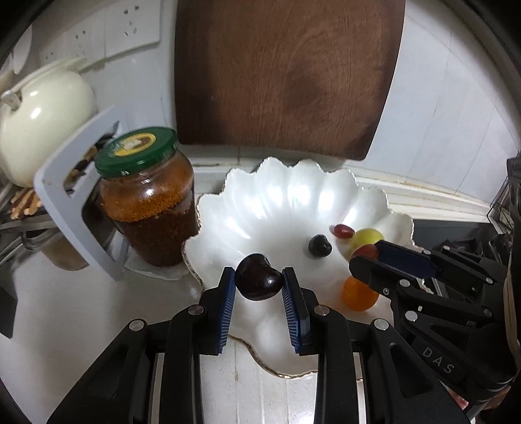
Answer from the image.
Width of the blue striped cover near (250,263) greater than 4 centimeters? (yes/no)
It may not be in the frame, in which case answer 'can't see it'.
can't see it
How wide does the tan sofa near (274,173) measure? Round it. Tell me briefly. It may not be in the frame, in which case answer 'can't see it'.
can't see it
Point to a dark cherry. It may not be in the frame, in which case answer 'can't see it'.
(259,277)
